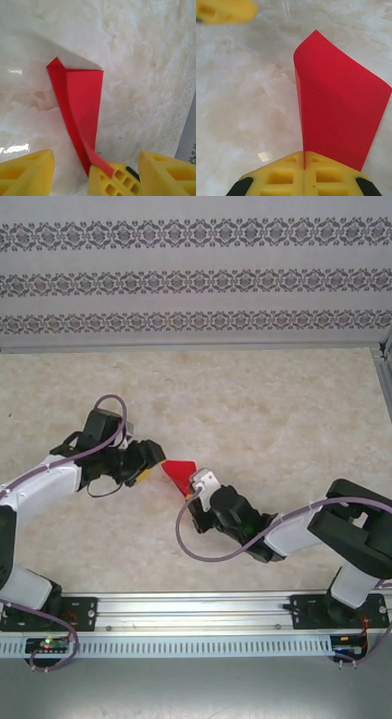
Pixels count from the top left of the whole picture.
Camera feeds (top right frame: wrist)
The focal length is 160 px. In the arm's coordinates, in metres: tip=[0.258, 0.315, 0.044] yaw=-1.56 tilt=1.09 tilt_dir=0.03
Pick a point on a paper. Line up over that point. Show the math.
Paper: at (337, 109)
Where the gripper would land: (307, 173)
Gap right in the image: about 0.029 m
Gap up in the image: about 0.055 m
Image right, in the arm's axes = (cos(yaw), sin(yaw)) = (cos(-1.56), sin(-1.56)) = (0.011, -1.000)
Image up, in the arm's axes = (-sin(yaw), cos(yaw)) = (1.000, 0.011)
Move = gap right * image right + gap up * image up = 0.029 * (0.011, -1.000) + 0.055 * (1.000, 0.011) = (0.055, -0.028) m
New position = tip + move = (0.258, 0.315) + (0.055, -0.028) = (0.313, 0.287) m
Length of the move = sqrt(0.055^2 + (-0.028)^2) = 0.062 m
Lined up before moving (within 0.02 m)? 0.062 >= 0.02, so no
